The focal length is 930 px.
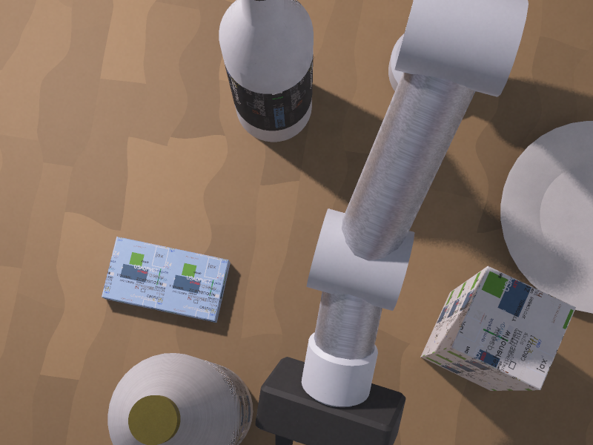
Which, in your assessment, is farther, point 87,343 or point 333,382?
point 87,343

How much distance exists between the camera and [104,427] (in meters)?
0.869

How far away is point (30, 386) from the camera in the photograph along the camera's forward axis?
87.7cm

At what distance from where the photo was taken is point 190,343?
88.3 centimetres

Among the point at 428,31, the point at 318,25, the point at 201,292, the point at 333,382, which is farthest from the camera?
the point at 318,25

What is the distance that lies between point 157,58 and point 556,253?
0.439m

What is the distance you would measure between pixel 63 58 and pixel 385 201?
1.538ft

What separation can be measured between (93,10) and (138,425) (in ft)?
1.711

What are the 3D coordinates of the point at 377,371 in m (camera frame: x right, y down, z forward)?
(0.077, 0.141, 0.876)

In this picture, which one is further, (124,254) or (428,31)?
(124,254)

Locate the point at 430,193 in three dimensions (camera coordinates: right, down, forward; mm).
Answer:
(131, -28, 907)

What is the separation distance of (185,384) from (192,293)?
262mm

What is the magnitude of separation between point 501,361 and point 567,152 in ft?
0.968

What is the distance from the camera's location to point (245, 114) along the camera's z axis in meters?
0.856

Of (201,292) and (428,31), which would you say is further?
(201,292)

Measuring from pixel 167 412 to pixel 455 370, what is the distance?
0.357 metres

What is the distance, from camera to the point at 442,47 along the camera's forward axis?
0.525 meters

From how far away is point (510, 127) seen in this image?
918 millimetres

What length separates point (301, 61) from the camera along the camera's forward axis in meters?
0.735

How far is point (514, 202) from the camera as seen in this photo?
0.890 metres

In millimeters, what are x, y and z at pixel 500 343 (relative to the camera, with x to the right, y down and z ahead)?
(153, 90, 692)

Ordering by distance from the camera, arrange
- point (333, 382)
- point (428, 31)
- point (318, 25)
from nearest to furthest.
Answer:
point (428, 31) < point (333, 382) < point (318, 25)

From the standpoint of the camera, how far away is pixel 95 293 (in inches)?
35.13
